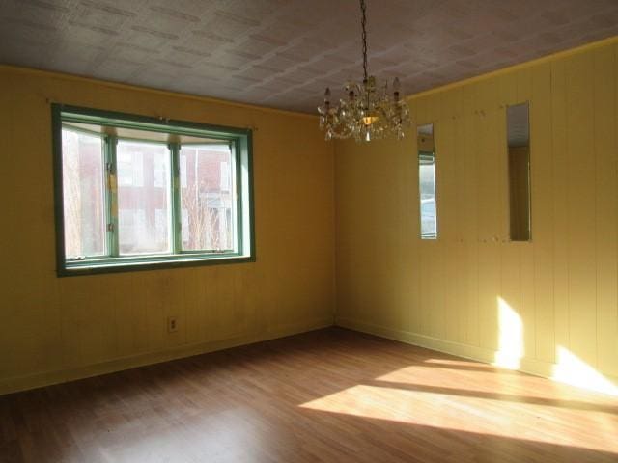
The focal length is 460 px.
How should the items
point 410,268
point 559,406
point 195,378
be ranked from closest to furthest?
point 559,406
point 195,378
point 410,268

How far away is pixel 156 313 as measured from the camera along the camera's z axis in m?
4.27

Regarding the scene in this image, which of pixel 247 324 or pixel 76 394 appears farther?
pixel 247 324

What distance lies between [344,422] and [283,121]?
10.9 feet

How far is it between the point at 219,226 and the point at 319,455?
292 cm

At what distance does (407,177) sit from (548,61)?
5.27ft

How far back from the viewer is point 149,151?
4.54 meters

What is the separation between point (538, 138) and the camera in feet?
12.1

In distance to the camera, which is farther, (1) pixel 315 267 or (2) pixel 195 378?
(1) pixel 315 267

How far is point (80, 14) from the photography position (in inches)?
106

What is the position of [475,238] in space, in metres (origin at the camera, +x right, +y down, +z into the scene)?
(1.50, 0.07, 4.15)

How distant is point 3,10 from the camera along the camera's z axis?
2600 mm

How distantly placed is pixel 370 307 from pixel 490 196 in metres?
1.87

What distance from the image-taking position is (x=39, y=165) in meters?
3.65

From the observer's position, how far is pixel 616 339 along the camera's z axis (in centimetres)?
329

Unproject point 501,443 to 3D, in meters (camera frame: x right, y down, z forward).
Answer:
(1.09, 1.20, 2.61)

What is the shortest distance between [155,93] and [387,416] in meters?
3.38

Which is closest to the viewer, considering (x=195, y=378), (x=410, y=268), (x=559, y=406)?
(x=559, y=406)

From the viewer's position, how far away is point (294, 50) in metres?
3.31

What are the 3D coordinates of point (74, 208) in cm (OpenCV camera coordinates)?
(-206, -20, 404)

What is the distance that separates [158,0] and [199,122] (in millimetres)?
1991

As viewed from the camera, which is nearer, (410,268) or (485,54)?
(485,54)

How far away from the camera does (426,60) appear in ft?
11.7
